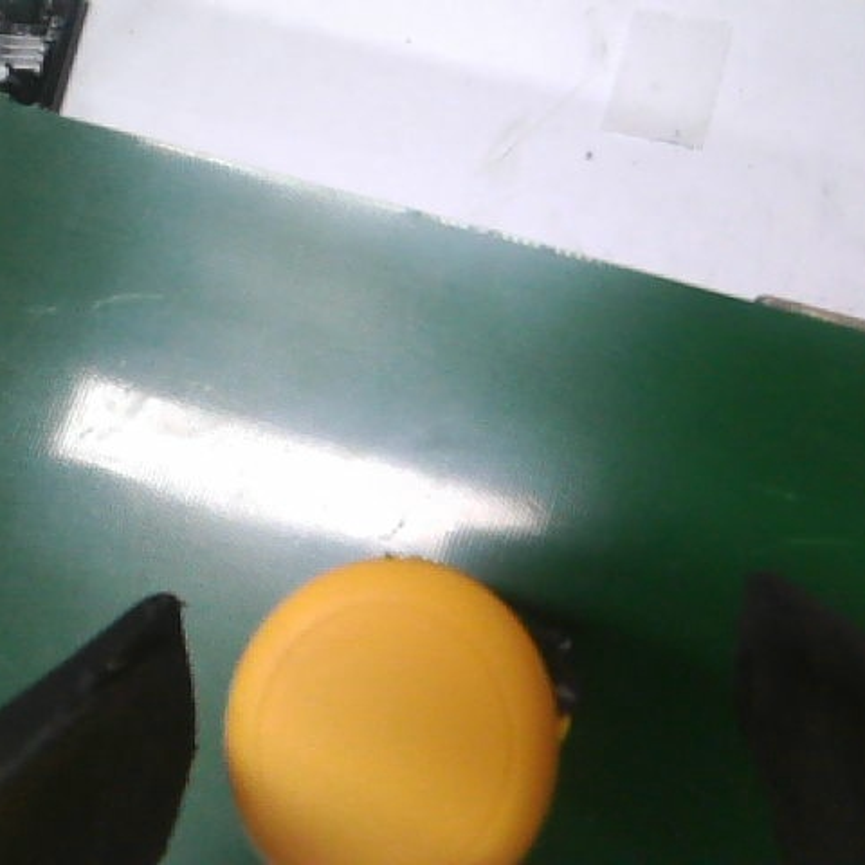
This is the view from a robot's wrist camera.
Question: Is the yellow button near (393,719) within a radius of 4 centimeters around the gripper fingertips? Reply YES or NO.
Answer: YES

